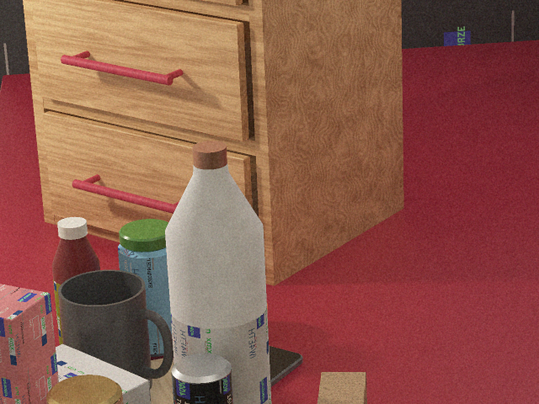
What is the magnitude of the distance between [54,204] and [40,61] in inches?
7.40

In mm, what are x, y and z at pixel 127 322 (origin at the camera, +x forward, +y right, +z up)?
(1678, -140, -120)

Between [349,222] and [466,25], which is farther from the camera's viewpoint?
[466,25]

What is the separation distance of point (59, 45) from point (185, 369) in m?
0.661

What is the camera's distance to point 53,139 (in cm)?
208.4

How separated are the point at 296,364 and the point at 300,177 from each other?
0.276 m

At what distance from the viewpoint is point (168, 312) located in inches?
70.17

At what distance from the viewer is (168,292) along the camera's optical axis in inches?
69.85

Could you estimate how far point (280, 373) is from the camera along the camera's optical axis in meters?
1.738

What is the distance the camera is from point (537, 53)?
2.739m

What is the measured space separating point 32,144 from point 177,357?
3.130 feet

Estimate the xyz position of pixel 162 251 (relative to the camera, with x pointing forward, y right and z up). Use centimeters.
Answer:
(175.9, -11.0, -5.1)

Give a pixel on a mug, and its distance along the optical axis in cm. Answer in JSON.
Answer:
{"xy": [113, 323], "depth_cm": 167.1}

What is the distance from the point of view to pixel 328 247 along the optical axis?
2.031 metres

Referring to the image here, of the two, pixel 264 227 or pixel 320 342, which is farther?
pixel 264 227

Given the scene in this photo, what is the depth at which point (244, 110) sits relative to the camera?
188.7cm

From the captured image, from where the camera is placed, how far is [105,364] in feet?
5.337

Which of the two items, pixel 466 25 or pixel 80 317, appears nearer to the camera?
pixel 80 317
